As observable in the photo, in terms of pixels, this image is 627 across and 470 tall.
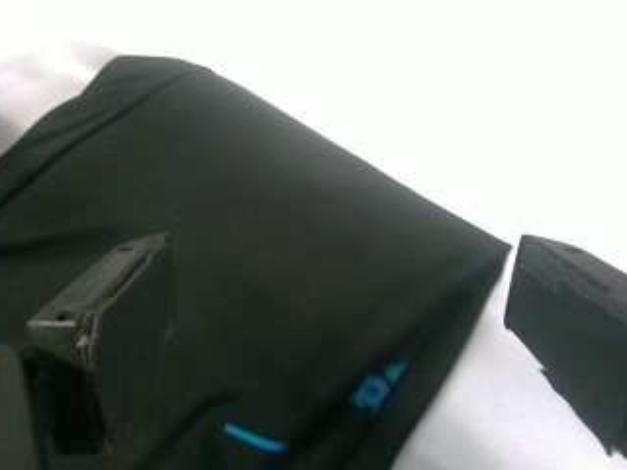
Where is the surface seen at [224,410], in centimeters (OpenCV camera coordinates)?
(-3.2, 6.3, 15.0)

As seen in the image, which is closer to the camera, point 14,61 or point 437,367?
point 437,367

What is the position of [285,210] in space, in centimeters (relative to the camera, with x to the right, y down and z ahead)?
(-1.3, -1.1, 19.4)

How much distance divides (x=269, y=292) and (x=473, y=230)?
0.297ft

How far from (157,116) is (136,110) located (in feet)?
0.039

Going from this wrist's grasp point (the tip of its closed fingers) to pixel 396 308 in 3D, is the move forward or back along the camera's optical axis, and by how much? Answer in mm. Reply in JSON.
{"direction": "forward", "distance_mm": 51}

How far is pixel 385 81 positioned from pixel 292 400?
17.9cm

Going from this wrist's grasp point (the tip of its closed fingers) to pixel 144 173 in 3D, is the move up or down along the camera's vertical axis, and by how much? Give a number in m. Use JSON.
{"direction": "up", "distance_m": 0.035}

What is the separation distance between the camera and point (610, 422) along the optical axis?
0.070 meters

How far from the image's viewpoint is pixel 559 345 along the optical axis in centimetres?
8.2

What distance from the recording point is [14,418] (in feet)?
0.152

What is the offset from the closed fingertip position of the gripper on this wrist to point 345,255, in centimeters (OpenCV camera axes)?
(0.9, 0.2, 6.7)

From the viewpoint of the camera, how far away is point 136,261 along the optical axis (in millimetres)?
78

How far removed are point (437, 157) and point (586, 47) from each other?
122mm

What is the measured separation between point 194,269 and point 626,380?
14.6cm

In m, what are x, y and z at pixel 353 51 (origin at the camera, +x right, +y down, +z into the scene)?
(0.024, -0.111, 0.257)

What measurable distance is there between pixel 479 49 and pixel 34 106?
0.883 feet

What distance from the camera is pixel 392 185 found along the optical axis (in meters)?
0.202

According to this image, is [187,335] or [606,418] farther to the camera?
[187,335]

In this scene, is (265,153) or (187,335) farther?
(265,153)

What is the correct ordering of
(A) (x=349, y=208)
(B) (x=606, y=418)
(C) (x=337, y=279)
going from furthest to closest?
(A) (x=349, y=208), (C) (x=337, y=279), (B) (x=606, y=418)

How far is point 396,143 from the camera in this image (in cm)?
21.7

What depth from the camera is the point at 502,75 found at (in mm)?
238

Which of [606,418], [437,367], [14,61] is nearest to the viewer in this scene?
[606,418]

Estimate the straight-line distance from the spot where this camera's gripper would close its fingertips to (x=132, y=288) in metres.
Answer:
0.053

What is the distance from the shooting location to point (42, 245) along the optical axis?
17.9 centimetres

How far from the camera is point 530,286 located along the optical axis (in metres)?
0.090
